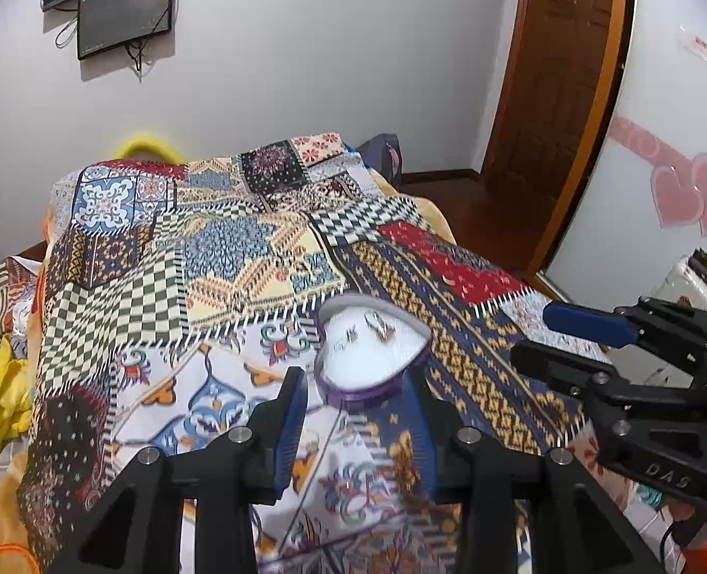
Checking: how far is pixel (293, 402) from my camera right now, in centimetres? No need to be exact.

10 cm

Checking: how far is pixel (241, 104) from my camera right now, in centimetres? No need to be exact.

115 cm

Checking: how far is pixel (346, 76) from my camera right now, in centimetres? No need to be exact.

128 cm

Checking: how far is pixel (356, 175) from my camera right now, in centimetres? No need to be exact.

71 cm

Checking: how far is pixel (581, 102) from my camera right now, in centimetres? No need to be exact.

115 cm

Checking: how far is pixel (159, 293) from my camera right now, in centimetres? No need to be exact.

30 cm

